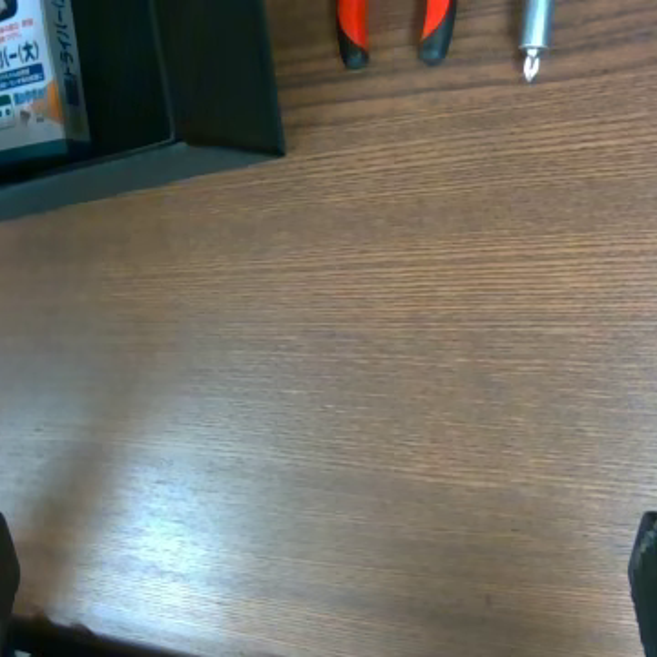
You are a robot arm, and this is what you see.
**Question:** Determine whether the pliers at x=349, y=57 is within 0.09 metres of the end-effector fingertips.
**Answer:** No.

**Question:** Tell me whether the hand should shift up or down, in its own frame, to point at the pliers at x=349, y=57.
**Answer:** Up.

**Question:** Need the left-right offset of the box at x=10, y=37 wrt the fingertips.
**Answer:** Left: 6.7 inches.

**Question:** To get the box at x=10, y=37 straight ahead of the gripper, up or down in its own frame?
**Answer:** Up.

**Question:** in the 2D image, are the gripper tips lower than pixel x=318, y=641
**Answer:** No.

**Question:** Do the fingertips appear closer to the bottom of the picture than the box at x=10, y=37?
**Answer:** Yes.

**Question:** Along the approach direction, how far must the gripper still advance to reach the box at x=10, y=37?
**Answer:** Approximately 10.6 inches.

